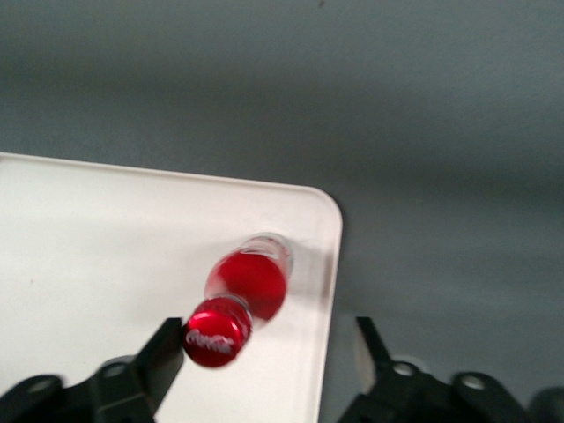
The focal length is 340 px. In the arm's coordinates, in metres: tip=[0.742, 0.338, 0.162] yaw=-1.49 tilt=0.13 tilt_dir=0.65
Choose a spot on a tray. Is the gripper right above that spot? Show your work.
Tray: at (107, 248)
Where the gripper would land: (274, 304)
Gap right in the image ~ -0.186 m
Gap up in the image ~ 0.016 m
Image right, in the arm's axes = (cos(yaw), sin(yaw)) = (cos(-1.49), sin(-1.49)) = (0.081, -0.997)
Image up, in the arm's axes = (-sin(yaw), cos(yaw)) = (0.997, 0.081)
Move = gap right * image right + gap up * image up = -0.186 * (0.081, -0.997) + 0.016 * (0.997, 0.081) = (0.001, 0.187) m
Target = tip + move = (0.742, 0.338) + (0.001, 0.187) = (0.743, 0.525) m
Distance to move = sqrt(0.001**2 + 0.187**2) = 0.187 m
Lined up (within 0.02 m)? 0.187 >= 0.02, so no
